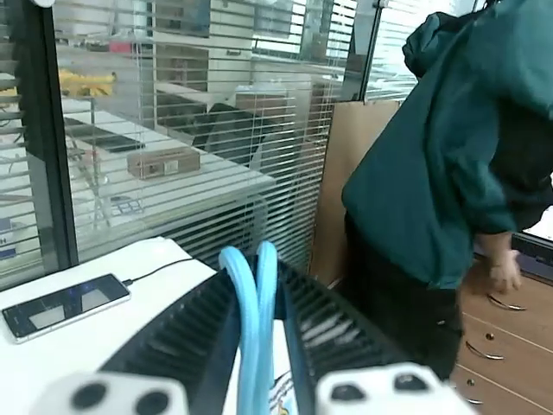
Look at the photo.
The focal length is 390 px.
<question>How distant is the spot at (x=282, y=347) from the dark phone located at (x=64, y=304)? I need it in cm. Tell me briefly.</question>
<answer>Straight line: 33.7 centimetres.</answer>
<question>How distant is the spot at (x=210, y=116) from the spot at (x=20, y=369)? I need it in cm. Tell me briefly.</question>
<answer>Straight line: 59.8 centimetres.</answer>
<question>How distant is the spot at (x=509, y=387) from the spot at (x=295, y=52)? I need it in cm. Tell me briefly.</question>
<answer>Straight line: 118.9 centimetres.</answer>
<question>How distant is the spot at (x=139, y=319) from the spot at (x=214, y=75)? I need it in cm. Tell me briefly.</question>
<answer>Straight line: 53.3 centimetres.</answer>
